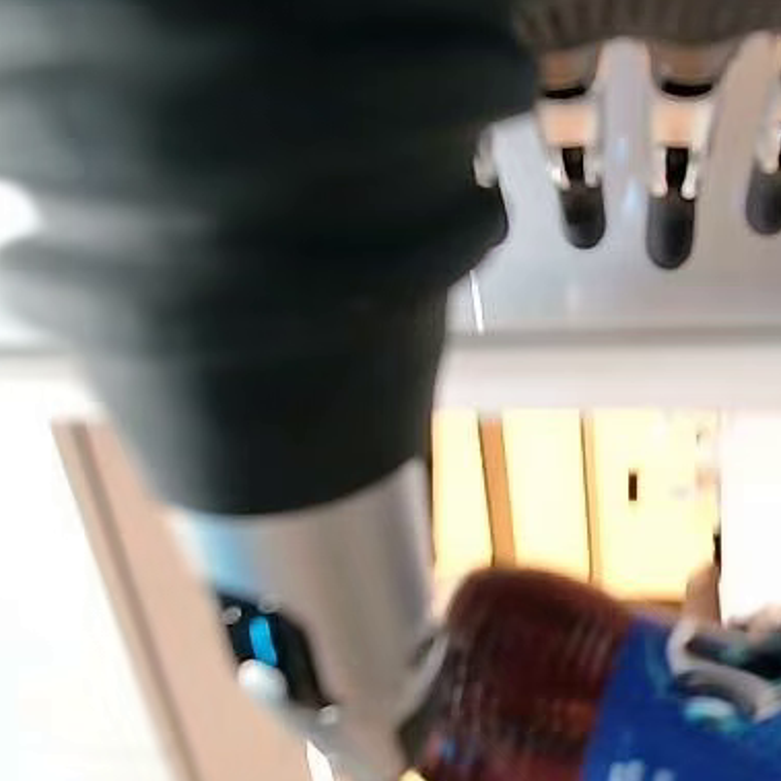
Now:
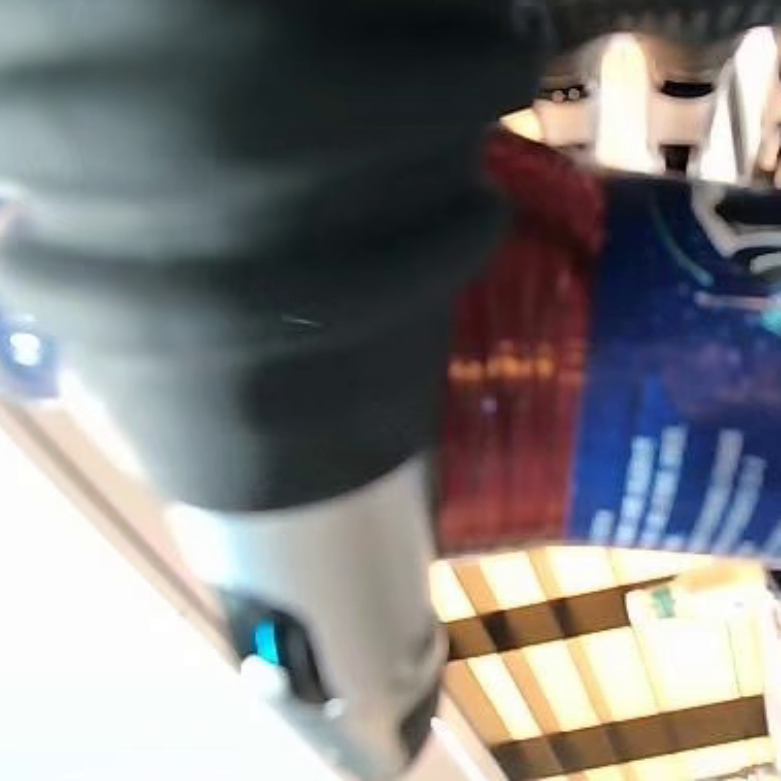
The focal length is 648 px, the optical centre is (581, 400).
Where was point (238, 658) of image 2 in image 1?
on the gripper
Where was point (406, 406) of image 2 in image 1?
on the gripper
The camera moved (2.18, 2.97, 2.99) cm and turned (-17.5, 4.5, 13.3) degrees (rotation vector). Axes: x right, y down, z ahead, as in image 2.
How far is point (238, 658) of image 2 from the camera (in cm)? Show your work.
In image 1: it moves with the camera, so can't triangulate
Depth by eye: about 7.2 cm
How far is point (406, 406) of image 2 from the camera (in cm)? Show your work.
In image 1: it moves with the camera, so can't triangulate
Depth by eye: about 6.3 cm
